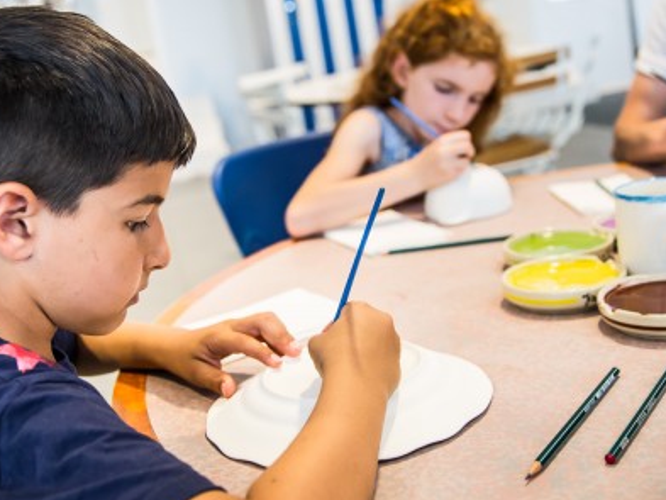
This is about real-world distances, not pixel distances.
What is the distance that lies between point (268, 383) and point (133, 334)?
279 millimetres

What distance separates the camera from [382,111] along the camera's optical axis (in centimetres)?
200

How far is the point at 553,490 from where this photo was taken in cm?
74

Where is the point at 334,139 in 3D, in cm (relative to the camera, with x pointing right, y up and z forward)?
(0, 25, 192)

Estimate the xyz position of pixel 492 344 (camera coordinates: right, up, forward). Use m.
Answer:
(0.19, -0.11, 1.05)

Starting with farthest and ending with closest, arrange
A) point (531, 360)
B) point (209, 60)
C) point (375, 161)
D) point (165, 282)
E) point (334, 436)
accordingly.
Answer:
point (209, 60) → point (165, 282) → point (375, 161) → point (531, 360) → point (334, 436)

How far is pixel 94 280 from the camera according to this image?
86 centimetres

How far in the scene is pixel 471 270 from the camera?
1332mm

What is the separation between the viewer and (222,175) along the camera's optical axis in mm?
1950

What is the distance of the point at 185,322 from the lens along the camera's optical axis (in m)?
1.29

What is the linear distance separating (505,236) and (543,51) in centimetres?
327

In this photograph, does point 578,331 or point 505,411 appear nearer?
point 505,411

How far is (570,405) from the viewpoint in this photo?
2.87 ft

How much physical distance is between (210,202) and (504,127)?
270 centimetres

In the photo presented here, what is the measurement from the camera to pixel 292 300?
4.23 ft

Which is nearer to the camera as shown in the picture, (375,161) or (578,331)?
(578,331)

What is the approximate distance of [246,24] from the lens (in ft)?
25.4

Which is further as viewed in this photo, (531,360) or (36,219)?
(531,360)

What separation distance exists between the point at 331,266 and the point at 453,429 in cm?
61

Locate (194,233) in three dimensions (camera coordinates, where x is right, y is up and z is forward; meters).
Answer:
(-0.84, 0.11, 5.29)

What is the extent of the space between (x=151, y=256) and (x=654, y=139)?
118 cm

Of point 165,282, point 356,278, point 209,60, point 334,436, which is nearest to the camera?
point 334,436

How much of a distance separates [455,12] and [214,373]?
1233 mm
